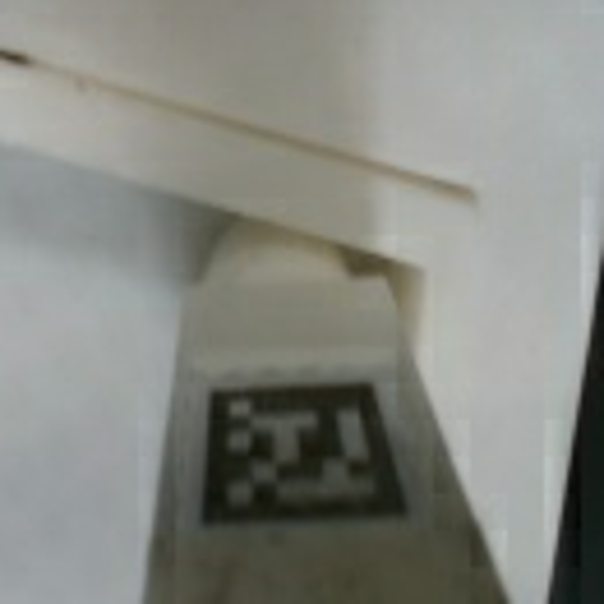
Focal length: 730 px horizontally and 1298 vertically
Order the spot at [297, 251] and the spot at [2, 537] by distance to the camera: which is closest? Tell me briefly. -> Looks like the spot at [297, 251].
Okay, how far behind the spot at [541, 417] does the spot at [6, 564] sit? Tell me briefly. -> About 1.0 inches.
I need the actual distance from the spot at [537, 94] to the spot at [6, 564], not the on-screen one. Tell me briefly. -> That's roughly 4.3 inches.
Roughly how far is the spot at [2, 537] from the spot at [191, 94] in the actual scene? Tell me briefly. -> 2.8 inches
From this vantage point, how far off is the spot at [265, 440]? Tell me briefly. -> About 3.1 inches.
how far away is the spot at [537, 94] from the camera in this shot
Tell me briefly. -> About 4.4 inches from the camera.
